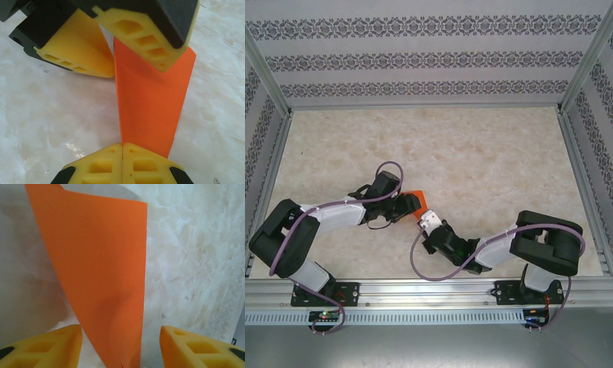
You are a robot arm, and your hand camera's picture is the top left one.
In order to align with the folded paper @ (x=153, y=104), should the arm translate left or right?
Right, that's it.
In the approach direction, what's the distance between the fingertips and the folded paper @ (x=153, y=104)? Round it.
I'd say 0.05 m.
